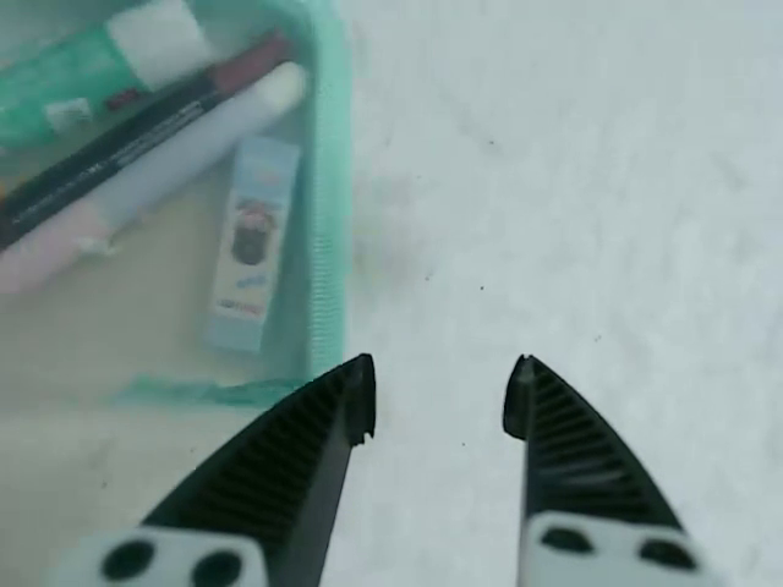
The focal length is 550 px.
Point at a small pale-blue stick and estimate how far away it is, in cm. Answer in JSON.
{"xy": [250, 245], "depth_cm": 17.9}
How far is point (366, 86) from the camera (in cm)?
18.8
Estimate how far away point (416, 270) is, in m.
0.192
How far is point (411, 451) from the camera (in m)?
0.192
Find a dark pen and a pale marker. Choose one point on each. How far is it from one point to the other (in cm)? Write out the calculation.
Dark pen: at (136, 138), depth ≈ 17.5 cm
Pale marker: at (185, 159), depth ≈ 17.7 cm
Offset across the image ≈ 1.6 cm
Depth offset = 17.7 - 17.5 = 0.2 cm
Distance = √(offset across the image² + depth offset²) = √(1.6² + 0.2²) = 1.6 cm
